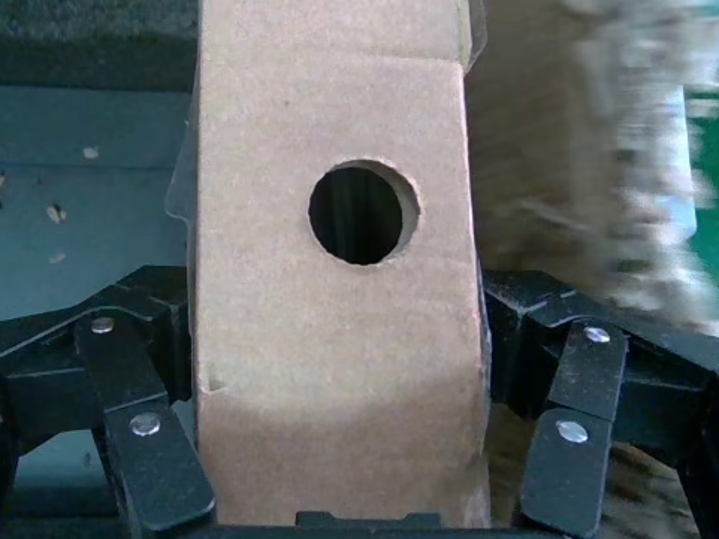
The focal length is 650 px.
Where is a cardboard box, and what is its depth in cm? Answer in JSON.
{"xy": [340, 344], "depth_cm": 11.3}
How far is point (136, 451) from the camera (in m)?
0.08
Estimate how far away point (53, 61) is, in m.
0.29
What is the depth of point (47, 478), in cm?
33.1
